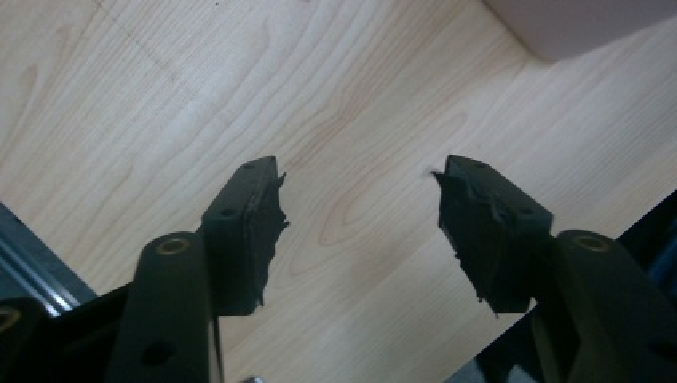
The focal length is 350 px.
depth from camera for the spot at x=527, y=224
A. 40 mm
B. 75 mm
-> B.
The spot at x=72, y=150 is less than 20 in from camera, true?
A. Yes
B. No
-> A.
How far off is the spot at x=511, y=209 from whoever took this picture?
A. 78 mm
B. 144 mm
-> A.
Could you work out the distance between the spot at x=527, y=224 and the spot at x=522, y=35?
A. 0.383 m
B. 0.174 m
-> B.
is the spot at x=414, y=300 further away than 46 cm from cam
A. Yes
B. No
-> B.
